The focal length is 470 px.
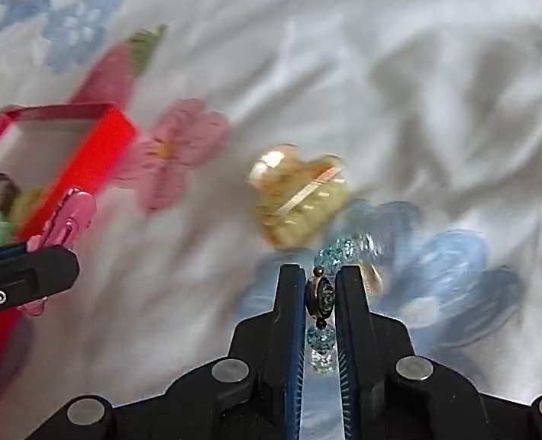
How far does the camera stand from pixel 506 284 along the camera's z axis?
155 millimetres

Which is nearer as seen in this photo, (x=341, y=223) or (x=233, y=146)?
(x=341, y=223)

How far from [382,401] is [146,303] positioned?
0.17 metres

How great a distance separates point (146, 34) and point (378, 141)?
24.8 centimetres

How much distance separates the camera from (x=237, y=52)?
0.29m

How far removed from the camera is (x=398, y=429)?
6.9 cm

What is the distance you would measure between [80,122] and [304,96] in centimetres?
18.3

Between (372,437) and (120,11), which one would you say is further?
(120,11)

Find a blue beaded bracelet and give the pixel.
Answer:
(327, 306)

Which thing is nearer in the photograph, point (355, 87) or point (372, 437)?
point (372, 437)

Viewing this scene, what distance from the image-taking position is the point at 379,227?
0.625ft

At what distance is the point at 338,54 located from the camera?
25.5cm

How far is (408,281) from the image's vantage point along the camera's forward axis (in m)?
0.17

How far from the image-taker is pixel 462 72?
0.700 feet

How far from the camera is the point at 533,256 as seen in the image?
0.506ft

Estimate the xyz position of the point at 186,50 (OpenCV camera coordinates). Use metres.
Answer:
(-0.062, -0.119, 0.318)

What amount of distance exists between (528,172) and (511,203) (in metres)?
0.02

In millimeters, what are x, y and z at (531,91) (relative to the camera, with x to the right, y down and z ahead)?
(121, -57, 189)
